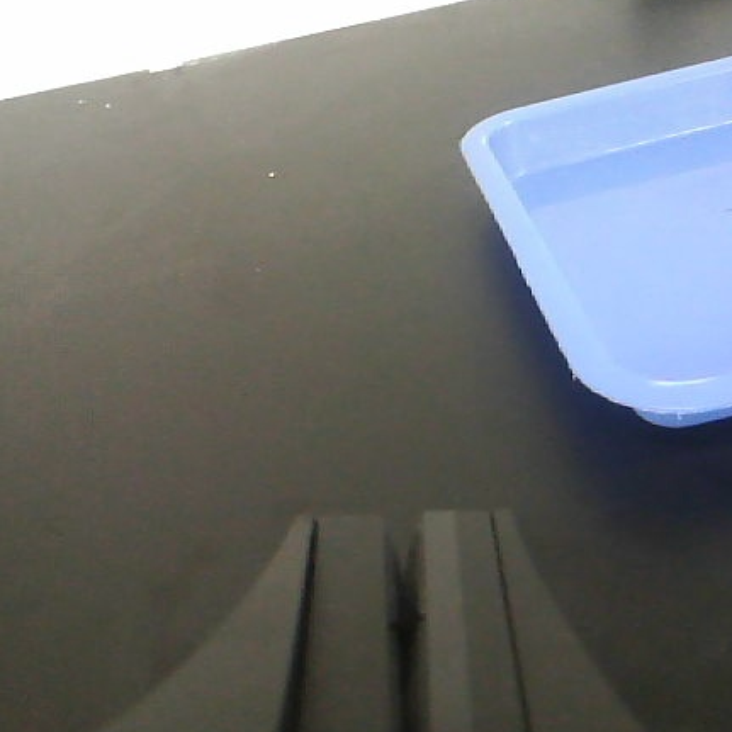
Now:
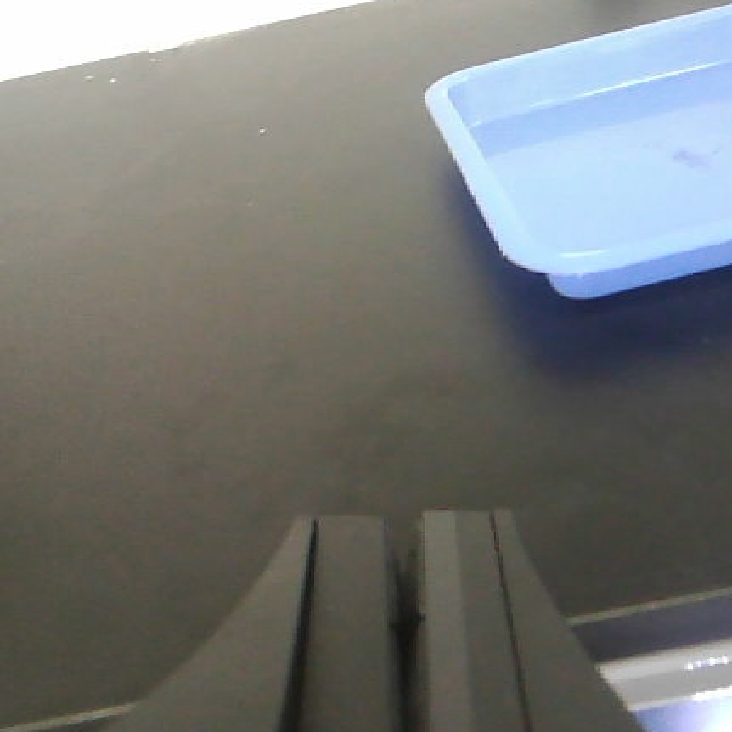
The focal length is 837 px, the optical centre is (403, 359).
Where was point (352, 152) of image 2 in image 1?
[374, 204]
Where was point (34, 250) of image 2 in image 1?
[5, 320]
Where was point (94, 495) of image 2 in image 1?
[47, 692]
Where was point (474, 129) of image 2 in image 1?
[518, 183]
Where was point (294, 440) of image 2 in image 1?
hidden
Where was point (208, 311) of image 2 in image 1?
[201, 416]
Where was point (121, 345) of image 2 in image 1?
[95, 460]
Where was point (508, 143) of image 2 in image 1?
[559, 200]
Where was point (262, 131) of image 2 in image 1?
[271, 174]
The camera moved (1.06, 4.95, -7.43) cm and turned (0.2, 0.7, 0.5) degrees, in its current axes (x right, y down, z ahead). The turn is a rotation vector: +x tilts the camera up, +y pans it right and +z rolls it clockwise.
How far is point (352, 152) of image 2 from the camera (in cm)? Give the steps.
In image 1: (374, 204)
Lens distortion: small
Without the rotation = (374, 204) rotated by (-0.2, -0.7, -0.5) degrees = (362, 207)
Shift in y = 207 - 152 = 55 px
Pixels from centre = 207 - 359 = -152 px
Depth = (focal length × move down - pixels from centre × move ahead) / shift = (837 × 4.95 - (-152) × (-7.43)) / 55 = (4143.15 - 1129.36) / 55 = 3013.79 / 55 = 54.8 cm
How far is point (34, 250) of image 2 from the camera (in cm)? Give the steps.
In image 1: (5, 320)
Lens distortion: small
Without the rotation = (5, 320) rotated by (-0.2, -0.7, -0.5) degrees = (-8, 326)
Shift in y = 326 - 250 = 76 px
Pixels from centre = 326 - 359 = -33 px
Depth = (focal length × move down - pixels from centre × move ahead) / shift = (837 × 4.95 - (-33) × (-7.43)) / 76 = (4143.15 - 245.19) / 76 = 3897.96 / 76 = 51.3 cm
